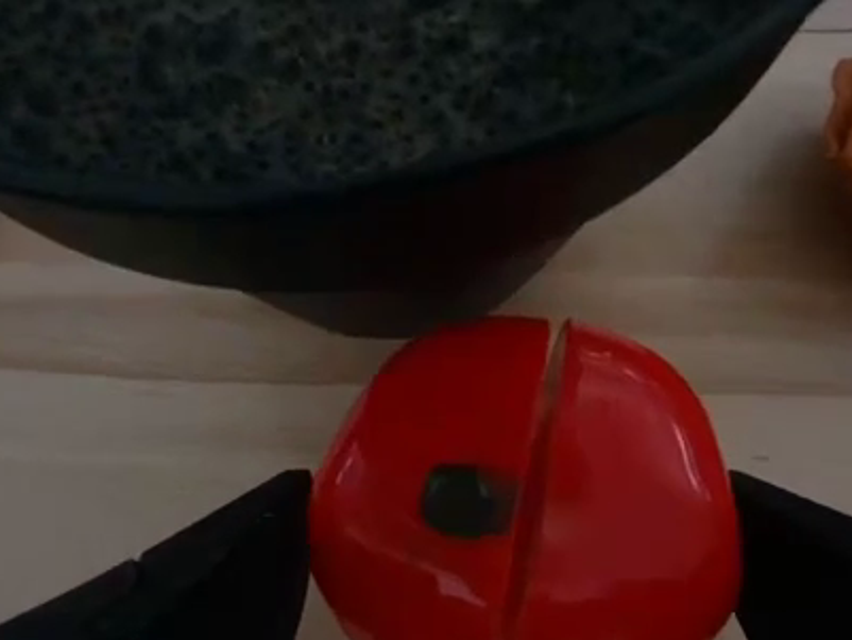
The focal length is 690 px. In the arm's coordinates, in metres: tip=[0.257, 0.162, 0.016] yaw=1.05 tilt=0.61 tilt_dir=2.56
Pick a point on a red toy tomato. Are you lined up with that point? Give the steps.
Red toy tomato: at (525, 521)
Where the gripper would land if it went straight down: (513, 509)
Error right in the picture: about -0.002 m
Error up in the picture: about -0.003 m
Picture right, in the arm's axes = (cos(yaw), sin(yaw)) = (cos(1.05), sin(1.05)) = (0.498, 0.867)
Picture up, in the arm's axes = (-sin(yaw), cos(yaw)) = (-0.867, 0.498)
Move = error right * picture right + error up * picture up = -0.002 * (0.498, 0.867) + (-0.003) * (-0.867, 0.498) = (0.002, -0.003) m
New position = tip + move = (0.257, 0.162) + (0.002, -0.003) = (0.259, 0.159) m
Length of the move = sqrt(0.002^2 + (-0.003)^2) = 0.004 m
Lined up (within 0.02 m)? 0.004 < 0.02, so yes
